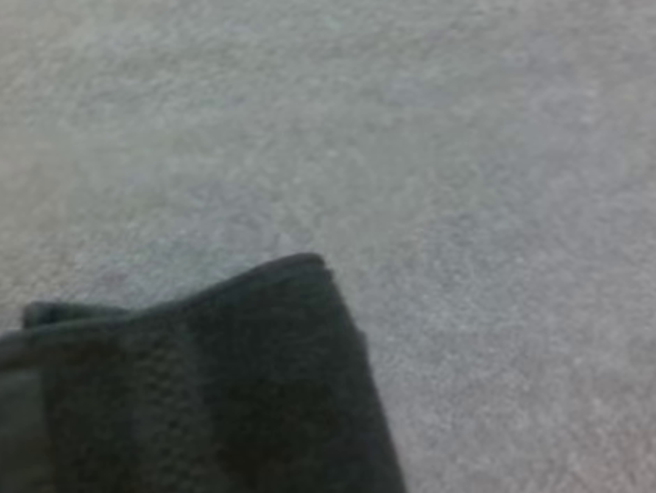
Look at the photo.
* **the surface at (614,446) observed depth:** 0.36 meters.
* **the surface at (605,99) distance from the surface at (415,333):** 0.13 meters.
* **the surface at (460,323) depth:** 0.37 meters.
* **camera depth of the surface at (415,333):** 0.37 meters.
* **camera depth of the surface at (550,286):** 0.38 meters.
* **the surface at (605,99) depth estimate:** 0.40 meters.
